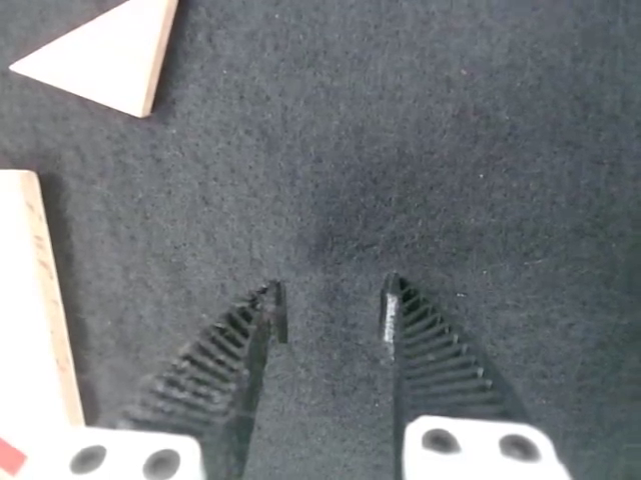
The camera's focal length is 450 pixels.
**How far away does the surface at (80, 249) sit from the point where this was shot?
Options: 13.5 cm | 6.4 cm**
13.5 cm

**Distance of the surface at (212, 153) relative to the surface at (80, 249)?
Options: 10.6 cm | 22.4 cm | 2.4 cm | 5.0 cm**
5.0 cm

**distance from the surface at (426, 270) to the surface at (299, 386)?
Options: 5.4 cm | 10.7 cm**
5.4 cm

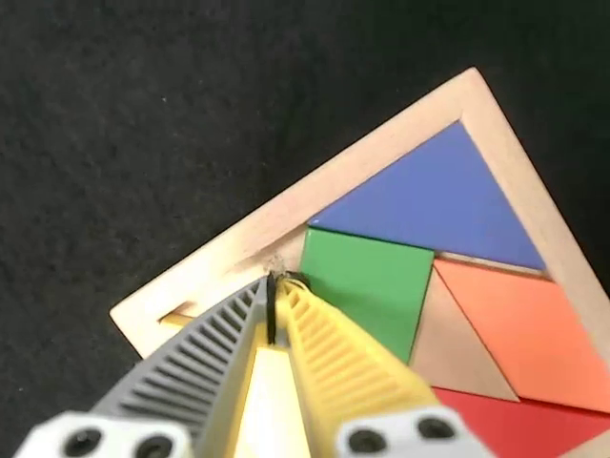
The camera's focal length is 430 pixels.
**How far away does the surface at (507, 163) sit from the point where this was shot?
Options: 5.8 cm | 11.1 cm | 21.1 cm**
11.1 cm

**Distance of the surface at (459, 84) relative to the surface at (37, 41)?
Options: 10.7 cm | 17.4 cm**
10.7 cm

**distance from the surface at (405, 435) to the surface at (338, 202)?
Options: 2.9 cm | 6.0 cm | 12.4 cm | 25.8 cm**
6.0 cm

